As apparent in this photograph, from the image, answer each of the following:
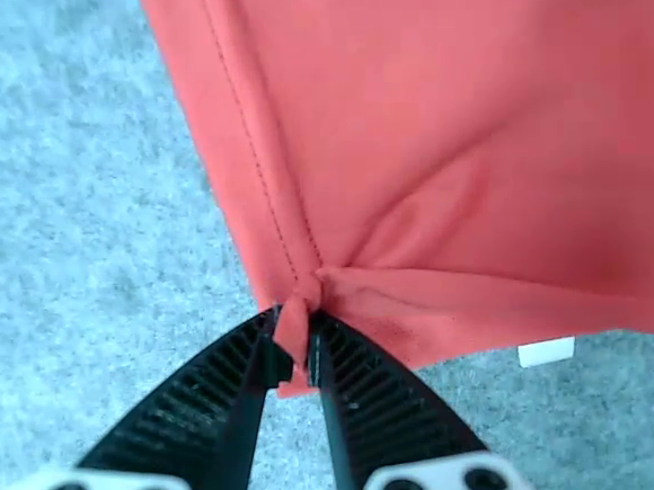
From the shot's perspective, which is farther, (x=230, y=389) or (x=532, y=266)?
(x=532, y=266)

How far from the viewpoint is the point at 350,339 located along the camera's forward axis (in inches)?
4.49

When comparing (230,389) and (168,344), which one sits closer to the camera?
(230,389)

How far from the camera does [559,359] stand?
15.0 cm

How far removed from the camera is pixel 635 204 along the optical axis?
0.127m

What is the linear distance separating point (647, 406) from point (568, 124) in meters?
0.093

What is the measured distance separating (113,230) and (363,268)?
0.222ft

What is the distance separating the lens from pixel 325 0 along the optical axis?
0.375 feet

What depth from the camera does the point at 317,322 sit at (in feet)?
0.407

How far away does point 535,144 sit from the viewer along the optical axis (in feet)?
0.408

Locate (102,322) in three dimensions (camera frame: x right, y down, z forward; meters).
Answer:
(-0.065, 0.022, 0.147)

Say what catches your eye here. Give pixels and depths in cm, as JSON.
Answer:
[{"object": "white tag", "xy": [546, 354], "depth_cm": 15.0}]

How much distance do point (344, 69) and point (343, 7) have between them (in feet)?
0.043

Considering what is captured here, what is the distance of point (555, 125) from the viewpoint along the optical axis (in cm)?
12.3

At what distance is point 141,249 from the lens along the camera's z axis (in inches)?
5.46

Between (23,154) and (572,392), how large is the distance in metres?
0.166

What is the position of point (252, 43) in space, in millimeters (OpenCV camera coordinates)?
(-17, -46, 117)
